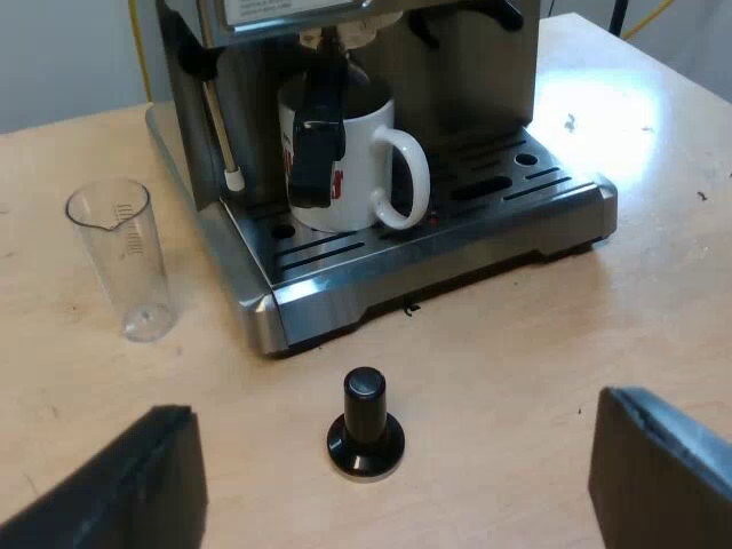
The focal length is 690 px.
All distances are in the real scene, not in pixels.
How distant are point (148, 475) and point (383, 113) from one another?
1.299ft

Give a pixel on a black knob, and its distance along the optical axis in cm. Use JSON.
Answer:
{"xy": [366, 422], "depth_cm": 40.9}

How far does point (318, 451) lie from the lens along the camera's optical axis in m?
0.445

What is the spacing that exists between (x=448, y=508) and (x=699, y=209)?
15.33 inches

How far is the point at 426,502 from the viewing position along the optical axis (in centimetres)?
42.0

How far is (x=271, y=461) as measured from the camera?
43.9cm

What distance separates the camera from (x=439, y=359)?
1.645 ft

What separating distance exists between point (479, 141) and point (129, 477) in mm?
554

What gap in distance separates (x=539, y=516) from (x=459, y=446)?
6.4 cm

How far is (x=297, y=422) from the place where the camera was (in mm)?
461

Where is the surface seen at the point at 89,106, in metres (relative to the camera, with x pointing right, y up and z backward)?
(-0.471, 0.305, -1.154)

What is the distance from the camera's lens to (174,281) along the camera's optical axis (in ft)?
1.822

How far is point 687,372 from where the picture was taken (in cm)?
49.7

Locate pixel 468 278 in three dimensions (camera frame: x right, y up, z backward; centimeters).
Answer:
(7.6, 1.1, -56.4)

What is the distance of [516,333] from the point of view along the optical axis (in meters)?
0.521

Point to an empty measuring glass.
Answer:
(124, 256)

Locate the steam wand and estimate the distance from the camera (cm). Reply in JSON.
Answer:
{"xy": [223, 137], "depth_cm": 48.7}

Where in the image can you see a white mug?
(350, 160)

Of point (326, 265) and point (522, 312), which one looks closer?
point (326, 265)

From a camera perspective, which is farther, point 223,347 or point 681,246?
point 681,246

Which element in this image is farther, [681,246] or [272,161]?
[681,246]
